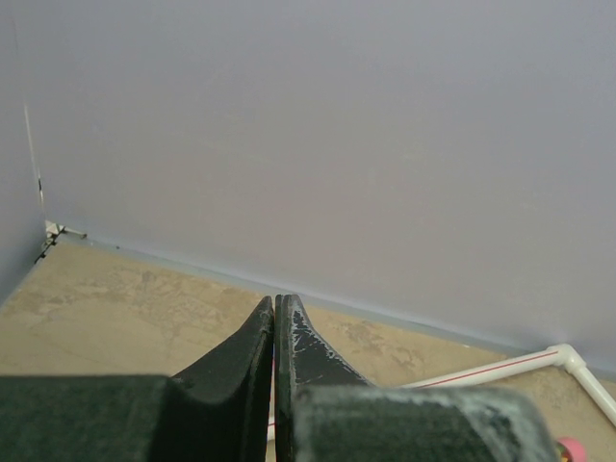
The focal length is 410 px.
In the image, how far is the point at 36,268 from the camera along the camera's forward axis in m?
0.582

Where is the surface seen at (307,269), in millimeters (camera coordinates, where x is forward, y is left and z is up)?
(661, 1, -61)

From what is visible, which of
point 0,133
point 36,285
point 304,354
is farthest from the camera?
point 36,285

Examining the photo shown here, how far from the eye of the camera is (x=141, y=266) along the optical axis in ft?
2.098

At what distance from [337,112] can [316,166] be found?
8.0 cm

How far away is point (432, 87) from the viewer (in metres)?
0.457

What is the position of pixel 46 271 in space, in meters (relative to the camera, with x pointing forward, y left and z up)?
(0.584, 0.375, -0.059)

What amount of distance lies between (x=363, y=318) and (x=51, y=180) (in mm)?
524

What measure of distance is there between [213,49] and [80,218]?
0.362 metres

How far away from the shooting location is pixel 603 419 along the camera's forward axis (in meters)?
0.668

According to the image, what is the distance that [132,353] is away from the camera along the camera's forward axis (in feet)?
1.743

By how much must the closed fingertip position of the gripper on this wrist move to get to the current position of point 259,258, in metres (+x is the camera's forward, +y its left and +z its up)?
(0.508, 0.068, -0.017)

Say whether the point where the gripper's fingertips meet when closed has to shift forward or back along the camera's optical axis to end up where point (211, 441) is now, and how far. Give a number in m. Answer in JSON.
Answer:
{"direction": "back", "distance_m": 0.101}

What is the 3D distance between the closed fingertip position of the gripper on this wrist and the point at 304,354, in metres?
0.058

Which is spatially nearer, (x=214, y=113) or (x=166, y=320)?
(x=214, y=113)

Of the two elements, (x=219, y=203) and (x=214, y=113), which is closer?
(x=214, y=113)

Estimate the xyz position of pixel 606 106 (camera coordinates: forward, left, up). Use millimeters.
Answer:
(452, -327, 136)

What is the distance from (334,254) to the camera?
0.634 m

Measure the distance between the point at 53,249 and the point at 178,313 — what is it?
8.57 inches

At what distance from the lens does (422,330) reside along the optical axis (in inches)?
27.75

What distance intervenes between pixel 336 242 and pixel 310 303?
126mm

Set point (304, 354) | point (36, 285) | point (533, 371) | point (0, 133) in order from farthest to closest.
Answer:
1. point (533, 371)
2. point (36, 285)
3. point (0, 133)
4. point (304, 354)

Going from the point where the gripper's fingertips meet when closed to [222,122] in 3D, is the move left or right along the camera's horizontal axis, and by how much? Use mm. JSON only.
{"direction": "left", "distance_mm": 96}

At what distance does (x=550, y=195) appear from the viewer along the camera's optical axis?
0.533 m

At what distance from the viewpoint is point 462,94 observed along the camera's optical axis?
459mm

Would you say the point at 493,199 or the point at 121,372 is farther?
the point at 493,199

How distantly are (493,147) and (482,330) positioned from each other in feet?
1.192
